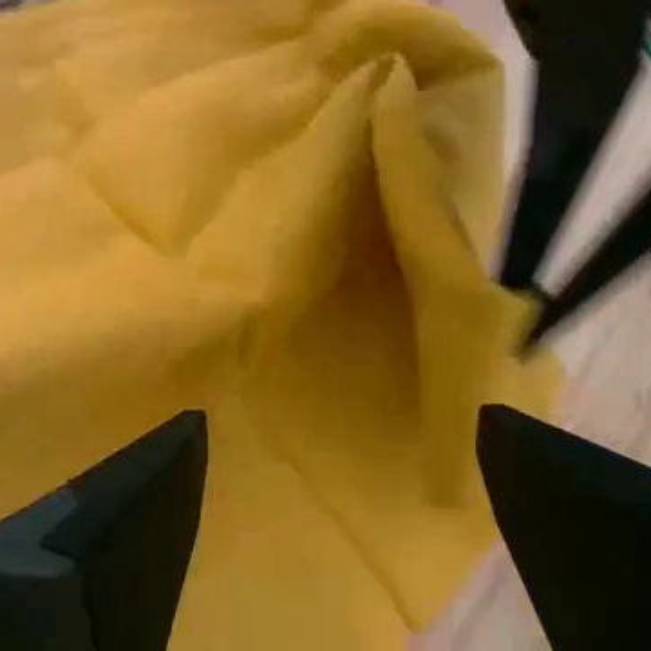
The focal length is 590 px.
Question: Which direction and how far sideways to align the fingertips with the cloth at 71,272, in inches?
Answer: left 2.8

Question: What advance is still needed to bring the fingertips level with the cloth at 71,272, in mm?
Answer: 62

